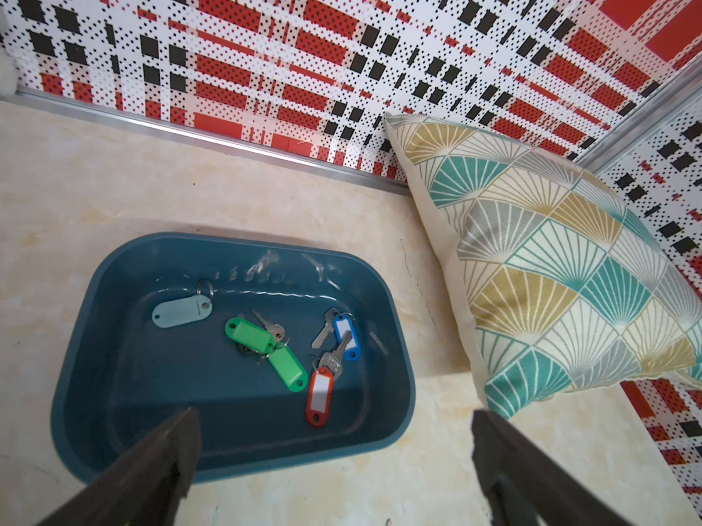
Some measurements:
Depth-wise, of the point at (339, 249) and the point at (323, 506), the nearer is the point at (323, 506).
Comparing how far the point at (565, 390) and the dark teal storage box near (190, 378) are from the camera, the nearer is the dark teal storage box near (190, 378).
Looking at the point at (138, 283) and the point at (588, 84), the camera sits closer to the point at (138, 283).
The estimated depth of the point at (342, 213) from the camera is 44.0 cm.
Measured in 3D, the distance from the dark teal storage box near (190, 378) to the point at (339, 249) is 22.5 cm.
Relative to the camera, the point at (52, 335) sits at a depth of 21.6 cm.
